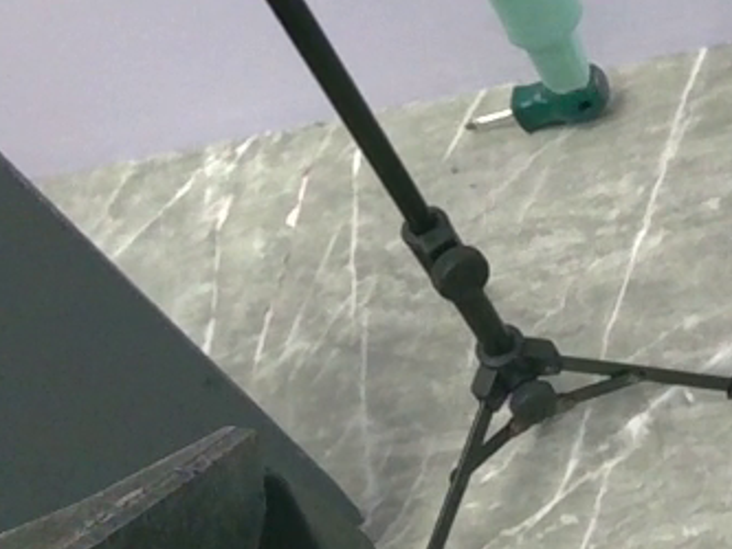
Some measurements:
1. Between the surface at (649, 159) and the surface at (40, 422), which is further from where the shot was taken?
surface at (649, 159)
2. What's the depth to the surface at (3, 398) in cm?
40
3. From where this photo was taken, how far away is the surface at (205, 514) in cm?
13
